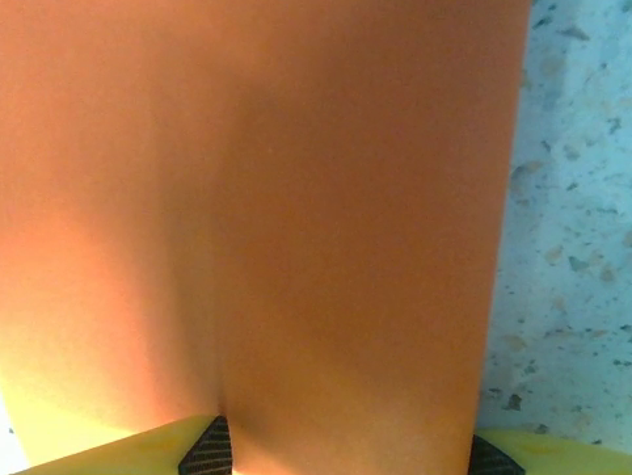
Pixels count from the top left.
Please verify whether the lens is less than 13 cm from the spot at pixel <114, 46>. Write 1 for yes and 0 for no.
1
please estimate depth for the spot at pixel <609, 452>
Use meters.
roughly 0.070 m
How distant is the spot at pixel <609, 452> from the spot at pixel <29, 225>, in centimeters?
roughly 9.7 cm
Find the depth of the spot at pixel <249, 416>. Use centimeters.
roughly 9.0 cm
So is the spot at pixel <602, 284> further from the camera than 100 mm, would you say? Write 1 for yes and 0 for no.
0
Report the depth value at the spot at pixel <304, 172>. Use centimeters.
roughly 7.1 cm
